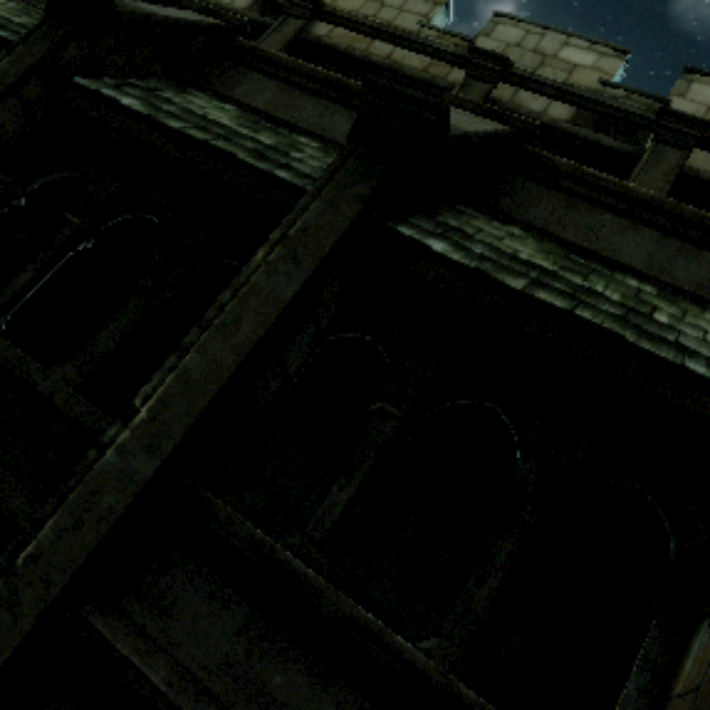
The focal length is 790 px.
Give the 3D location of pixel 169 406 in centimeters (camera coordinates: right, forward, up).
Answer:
(-121, 506, -31)

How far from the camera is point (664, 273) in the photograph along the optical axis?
744 cm

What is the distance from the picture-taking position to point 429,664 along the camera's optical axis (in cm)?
454

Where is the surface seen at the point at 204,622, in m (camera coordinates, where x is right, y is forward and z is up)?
(-0.90, 4.74, -1.46)

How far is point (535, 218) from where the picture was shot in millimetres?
7727

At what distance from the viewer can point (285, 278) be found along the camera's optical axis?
5.50m

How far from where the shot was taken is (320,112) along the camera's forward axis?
27.7 feet

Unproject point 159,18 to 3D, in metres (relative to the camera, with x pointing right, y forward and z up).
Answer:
(-2.01, 7.55, 3.49)

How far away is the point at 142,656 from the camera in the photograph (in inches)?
176

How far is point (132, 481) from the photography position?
15.9 feet

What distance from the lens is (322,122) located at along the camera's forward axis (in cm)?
836

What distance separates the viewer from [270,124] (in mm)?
7915
